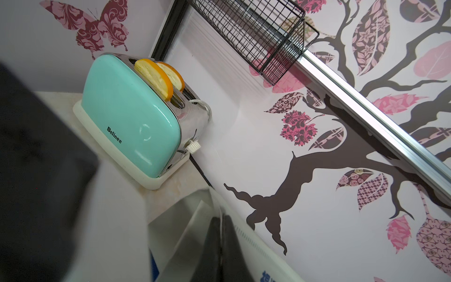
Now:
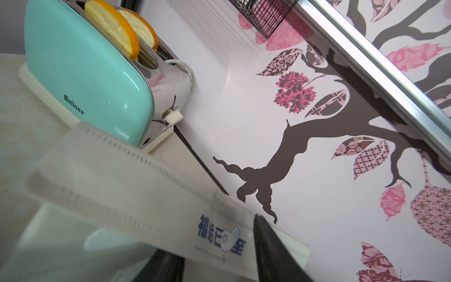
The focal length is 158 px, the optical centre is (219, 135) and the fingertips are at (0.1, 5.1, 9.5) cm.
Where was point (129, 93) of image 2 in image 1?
[162, 128]
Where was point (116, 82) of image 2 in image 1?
[153, 119]
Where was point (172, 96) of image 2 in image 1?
[194, 129]
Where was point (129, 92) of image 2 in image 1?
[162, 127]
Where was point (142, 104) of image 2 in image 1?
[171, 137]
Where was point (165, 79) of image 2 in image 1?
[189, 115]
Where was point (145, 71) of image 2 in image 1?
[176, 111]
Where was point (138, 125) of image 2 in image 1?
[165, 154]
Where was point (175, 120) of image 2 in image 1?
[195, 149]
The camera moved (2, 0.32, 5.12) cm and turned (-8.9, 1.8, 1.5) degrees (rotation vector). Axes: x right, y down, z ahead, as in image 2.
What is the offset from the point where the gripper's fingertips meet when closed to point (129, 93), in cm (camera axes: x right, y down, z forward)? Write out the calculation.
Same point in image 1: (162, 128)
Lens distortion: small
Corrected for the turn = (162, 128) rotated by (8.9, -1.8, -1.5) degrees = (155, 104)
Shift in x = 155 - 129 = 26 px
Pixels from centre = 155 - 219 = -64 px
Depth = (focal length * move right - pixels from centre * move ahead) / shift = (158 * 2 - (-64) * 5.12) / 26 = (316 - (-327.68)) / 26 = 643.68 / 26 = 24.8 cm
Right of the camera ~ -14.2 cm
Down from the camera ~ -6.2 cm
Offset = (right, down, depth) - fingertips = (-14.2, -6.2, 24.8) - (0.1, 5.1, 9.5) = (-14.3, -11.3, 15.3) cm
If I closed now, would that point be between the fingertips? no
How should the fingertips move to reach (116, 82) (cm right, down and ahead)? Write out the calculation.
Same point in image 1: (153, 119)
Lens distortion: small
Corrected for the turn = (153, 119) rotated by (8.9, -1.8, -1.5) degrees = (144, 95)
Shift in x = 144 - 116 = 28 px
Pixels from centre = 144 - 219 = -75 px
Depth = (focal length * move right - pixels from centre * move ahead) / shift = (158 * 2 - (-75) * 5.12) / 28 = (316 - (-384)) / 28 = 700 / 28 = 25.0 cm
Right of the camera ~ -16.4 cm
Down from the camera ~ -7.8 cm
Offset = (right, down, depth) - fingertips = (-16.4, -7.8, 25.0) - (0.1, 5.1, 9.5) = (-16.5, -12.9, 15.5) cm
If I closed now, would that point be between the fingertips? no
